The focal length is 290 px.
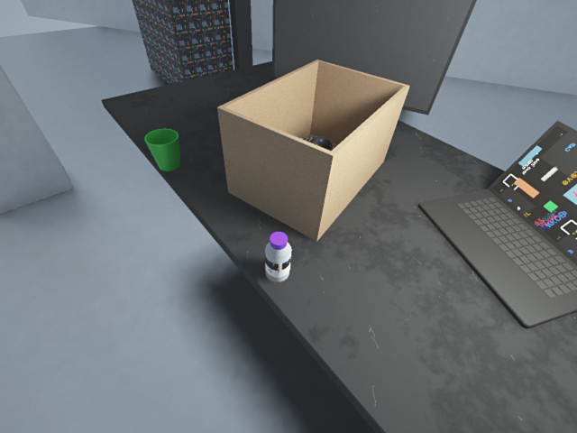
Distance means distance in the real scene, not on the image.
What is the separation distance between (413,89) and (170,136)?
2.296 ft

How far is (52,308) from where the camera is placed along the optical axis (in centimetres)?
112.4

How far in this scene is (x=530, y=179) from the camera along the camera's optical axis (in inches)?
26.93

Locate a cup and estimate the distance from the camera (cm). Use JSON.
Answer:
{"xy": [164, 152], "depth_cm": 71.7}

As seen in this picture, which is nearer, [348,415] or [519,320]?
[519,320]

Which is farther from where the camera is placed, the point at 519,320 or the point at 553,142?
the point at 553,142

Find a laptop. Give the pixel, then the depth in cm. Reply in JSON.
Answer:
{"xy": [522, 230], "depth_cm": 66.5}

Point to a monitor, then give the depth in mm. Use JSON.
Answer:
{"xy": [373, 40], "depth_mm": 803}

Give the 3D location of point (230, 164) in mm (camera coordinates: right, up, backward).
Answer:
(-131, 117, -650)

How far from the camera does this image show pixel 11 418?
0.88 m

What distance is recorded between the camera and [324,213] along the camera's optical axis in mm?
574

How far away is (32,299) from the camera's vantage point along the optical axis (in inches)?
45.07

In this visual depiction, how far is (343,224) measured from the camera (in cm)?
66.7

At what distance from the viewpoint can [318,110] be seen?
0.87m

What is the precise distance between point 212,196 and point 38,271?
1063 millimetres

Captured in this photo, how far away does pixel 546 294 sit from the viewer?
1.800 ft

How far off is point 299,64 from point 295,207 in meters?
0.57

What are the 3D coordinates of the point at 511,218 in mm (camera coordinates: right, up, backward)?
(534, -5, -691)

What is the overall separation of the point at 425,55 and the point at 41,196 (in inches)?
72.79

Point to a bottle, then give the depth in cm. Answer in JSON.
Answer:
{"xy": [278, 257], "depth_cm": 49.9}

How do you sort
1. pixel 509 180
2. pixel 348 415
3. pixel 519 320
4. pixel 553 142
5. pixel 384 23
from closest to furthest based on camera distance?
pixel 519 320
pixel 553 142
pixel 509 180
pixel 384 23
pixel 348 415
